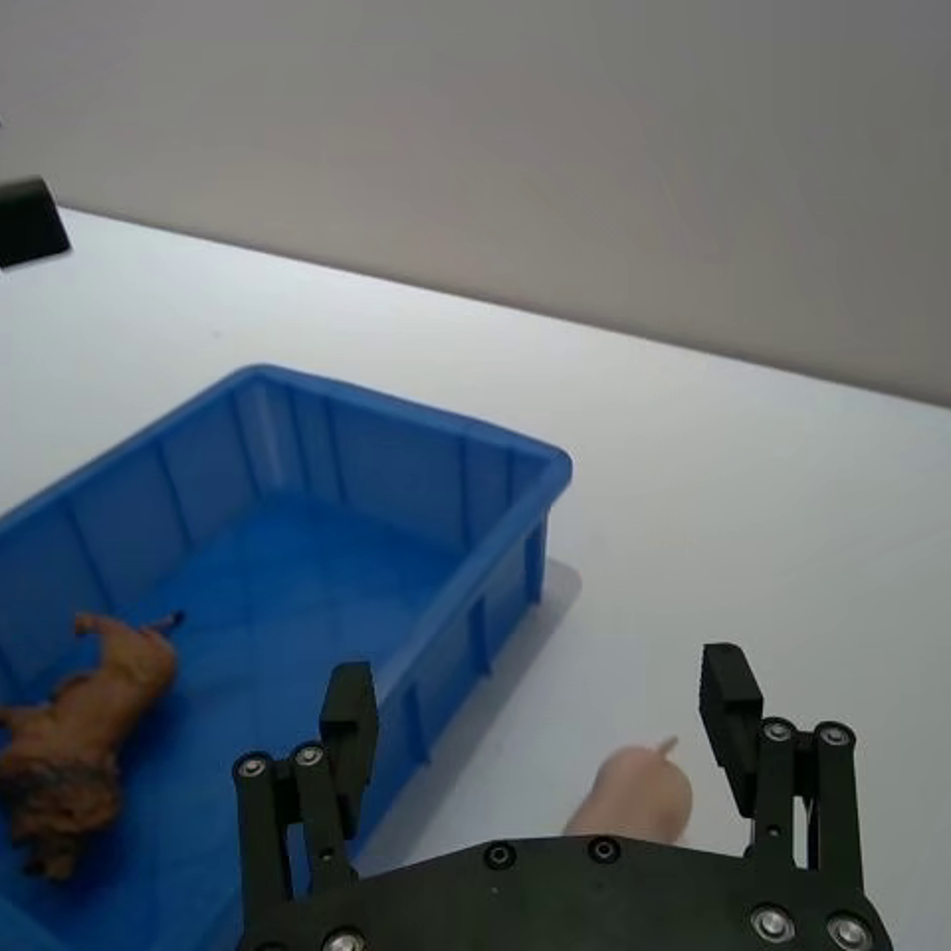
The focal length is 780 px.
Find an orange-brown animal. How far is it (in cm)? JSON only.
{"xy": [74, 724], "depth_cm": 26.2}
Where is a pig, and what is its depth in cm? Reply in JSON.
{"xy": [636, 795], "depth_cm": 22.6}
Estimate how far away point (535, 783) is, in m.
0.283
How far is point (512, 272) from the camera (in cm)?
59.6
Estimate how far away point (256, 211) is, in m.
0.674
